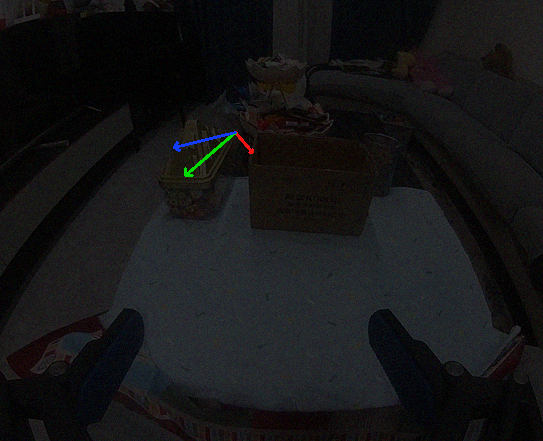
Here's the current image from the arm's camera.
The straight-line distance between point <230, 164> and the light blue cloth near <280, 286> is 35.8 cm.
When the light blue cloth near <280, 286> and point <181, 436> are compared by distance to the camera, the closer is point <181, 436>.
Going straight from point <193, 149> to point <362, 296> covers 42.2 cm.
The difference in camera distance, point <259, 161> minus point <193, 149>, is 9.0 cm.
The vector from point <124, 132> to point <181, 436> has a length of 179.9 cm.
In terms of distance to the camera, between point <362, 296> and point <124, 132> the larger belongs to point <124, 132>.
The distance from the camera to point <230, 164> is 67.7 cm.
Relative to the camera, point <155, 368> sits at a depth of 31.7 cm.
